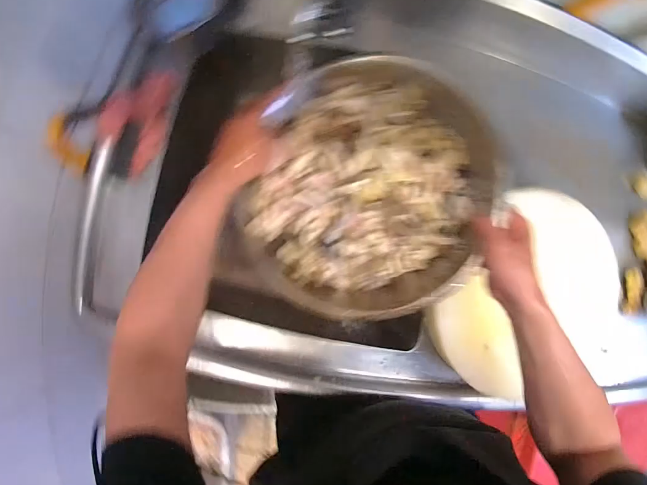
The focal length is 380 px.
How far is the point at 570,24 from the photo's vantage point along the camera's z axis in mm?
457

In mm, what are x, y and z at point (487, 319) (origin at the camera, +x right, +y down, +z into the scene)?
(252, 125, 548)

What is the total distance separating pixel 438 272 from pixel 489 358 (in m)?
0.173

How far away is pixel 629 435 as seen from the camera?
89.2 cm

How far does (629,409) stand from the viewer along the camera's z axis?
88.3 centimetres

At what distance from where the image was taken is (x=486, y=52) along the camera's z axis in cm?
68.9

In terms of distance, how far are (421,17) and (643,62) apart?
479mm

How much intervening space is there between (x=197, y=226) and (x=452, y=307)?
1.228 ft

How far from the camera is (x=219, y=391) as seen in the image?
0.871m

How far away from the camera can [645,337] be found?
58.8 centimetres

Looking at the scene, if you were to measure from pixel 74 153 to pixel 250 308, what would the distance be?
0.454 metres

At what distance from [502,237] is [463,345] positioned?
0.223 metres

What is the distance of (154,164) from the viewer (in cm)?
61.7

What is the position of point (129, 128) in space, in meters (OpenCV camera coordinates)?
(-0.351, -0.186, 0.586)

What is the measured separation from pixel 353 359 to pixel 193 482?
1.301 ft

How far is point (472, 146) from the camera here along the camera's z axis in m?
0.508

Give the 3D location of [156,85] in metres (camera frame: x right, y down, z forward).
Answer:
(-0.307, -0.258, 0.580)

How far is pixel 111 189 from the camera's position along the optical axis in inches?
23.68
